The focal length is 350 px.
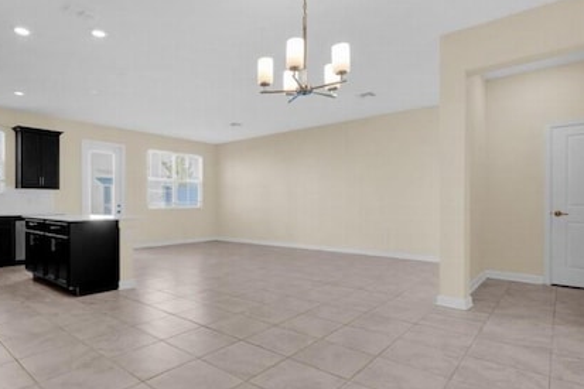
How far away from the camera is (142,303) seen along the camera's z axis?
3.54 meters

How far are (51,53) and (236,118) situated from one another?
149 inches

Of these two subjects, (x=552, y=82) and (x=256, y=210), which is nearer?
(x=552, y=82)

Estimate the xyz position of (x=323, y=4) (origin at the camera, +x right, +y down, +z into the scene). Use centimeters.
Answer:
(23, -169, 332)

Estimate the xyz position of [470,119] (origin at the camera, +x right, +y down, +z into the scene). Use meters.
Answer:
(1.86, -0.80, 4.29)

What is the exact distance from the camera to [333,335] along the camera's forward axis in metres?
2.94

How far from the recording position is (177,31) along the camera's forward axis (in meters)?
3.56

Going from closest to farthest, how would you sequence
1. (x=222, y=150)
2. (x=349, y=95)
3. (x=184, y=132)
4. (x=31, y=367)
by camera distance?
(x=31, y=367)
(x=349, y=95)
(x=184, y=132)
(x=222, y=150)

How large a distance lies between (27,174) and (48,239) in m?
2.64

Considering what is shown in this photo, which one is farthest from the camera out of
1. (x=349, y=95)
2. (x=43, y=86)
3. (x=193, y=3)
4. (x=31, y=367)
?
(x=349, y=95)

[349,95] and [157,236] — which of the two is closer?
[349,95]

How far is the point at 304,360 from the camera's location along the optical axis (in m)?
2.46

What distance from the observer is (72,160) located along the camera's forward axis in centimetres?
668

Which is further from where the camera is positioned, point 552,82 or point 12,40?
point 552,82

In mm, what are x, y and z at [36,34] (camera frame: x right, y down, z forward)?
(-2727, -1703, 3378)

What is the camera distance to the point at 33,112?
602 centimetres

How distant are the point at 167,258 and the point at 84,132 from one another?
10.7ft

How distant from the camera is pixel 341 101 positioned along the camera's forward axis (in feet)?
21.1

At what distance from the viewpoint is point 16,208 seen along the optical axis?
567cm

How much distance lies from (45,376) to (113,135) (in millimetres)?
6596

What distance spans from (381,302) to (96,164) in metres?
6.41

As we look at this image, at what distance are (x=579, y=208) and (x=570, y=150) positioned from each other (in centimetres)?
73

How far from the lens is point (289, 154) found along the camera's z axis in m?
8.83
